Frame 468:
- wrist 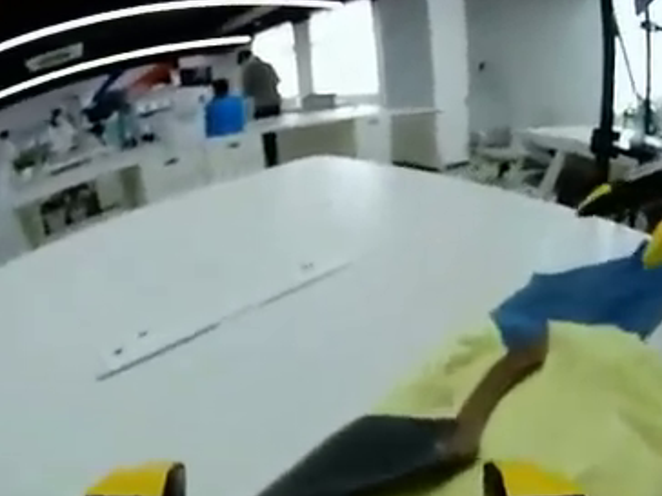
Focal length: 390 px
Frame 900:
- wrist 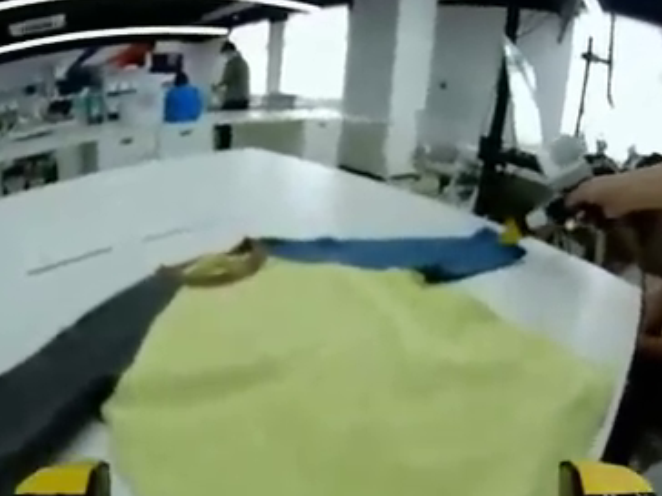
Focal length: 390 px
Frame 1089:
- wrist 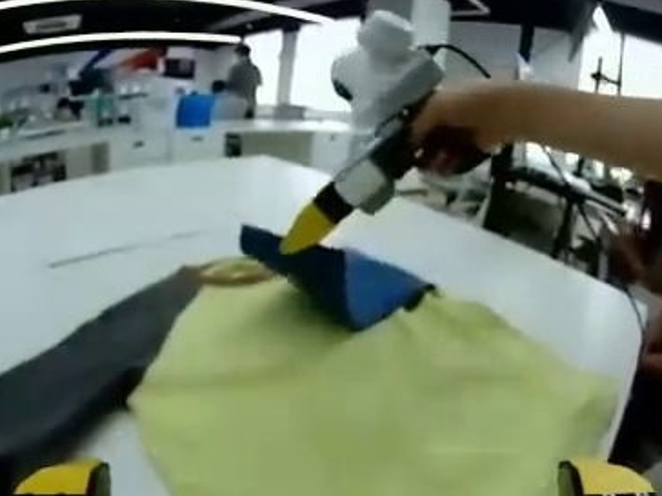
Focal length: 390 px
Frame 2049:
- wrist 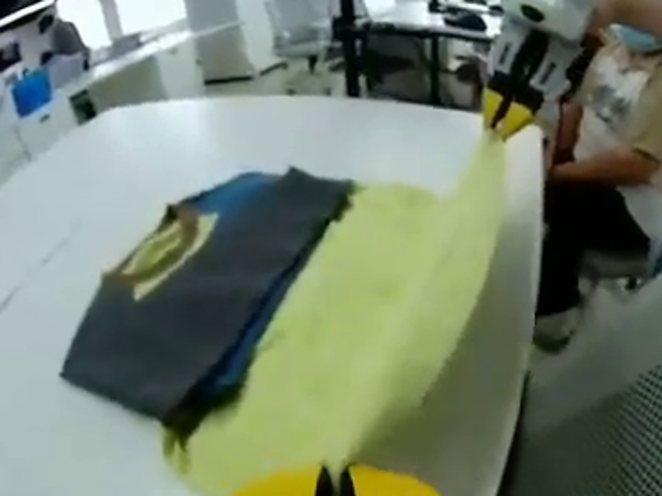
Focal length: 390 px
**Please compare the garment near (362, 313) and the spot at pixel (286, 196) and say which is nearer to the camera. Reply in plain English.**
Of the two, the garment near (362, 313) and the spot at pixel (286, 196), the one nearest the camera is the garment near (362, 313).

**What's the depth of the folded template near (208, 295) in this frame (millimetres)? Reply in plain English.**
The range from the camera to the folded template near (208, 295) is 326 mm.

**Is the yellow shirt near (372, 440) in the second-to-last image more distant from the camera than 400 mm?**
No.

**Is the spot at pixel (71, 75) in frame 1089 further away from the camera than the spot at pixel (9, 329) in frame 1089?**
Yes.

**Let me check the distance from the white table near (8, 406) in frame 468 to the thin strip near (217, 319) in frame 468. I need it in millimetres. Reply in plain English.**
Measured point to point, the white table near (8, 406) in frame 468 and the thin strip near (217, 319) in frame 468 are 237 mm apart.

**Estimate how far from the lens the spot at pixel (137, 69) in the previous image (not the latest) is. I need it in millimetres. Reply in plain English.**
The depth at the spot at pixel (137, 69) in the previous image (not the latest) is 5090 mm.

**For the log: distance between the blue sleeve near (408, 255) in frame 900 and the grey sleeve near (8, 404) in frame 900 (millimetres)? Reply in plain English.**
The Euclidean distance from the blue sleeve near (408, 255) in frame 900 to the grey sleeve near (8, 404) in frame 900 measures 467 mm.

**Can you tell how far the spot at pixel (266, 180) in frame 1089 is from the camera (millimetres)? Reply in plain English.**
As far as I can tell, the spot at pixel (266, 180) in frame 1089 is 916 mm from the camera.

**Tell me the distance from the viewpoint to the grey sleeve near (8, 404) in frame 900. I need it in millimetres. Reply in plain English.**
From the lens, the grey sleeve near (8, 404) in frame 900 is about 192 mm away.

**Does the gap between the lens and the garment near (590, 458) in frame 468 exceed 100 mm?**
Yes.

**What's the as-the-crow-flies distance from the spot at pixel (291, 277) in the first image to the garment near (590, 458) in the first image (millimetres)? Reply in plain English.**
The spot at pixel (291, 277) in the first image and the garment near (590, 458) in the first image sit about 341 mm from each other.

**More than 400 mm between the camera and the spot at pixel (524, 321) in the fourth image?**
No.

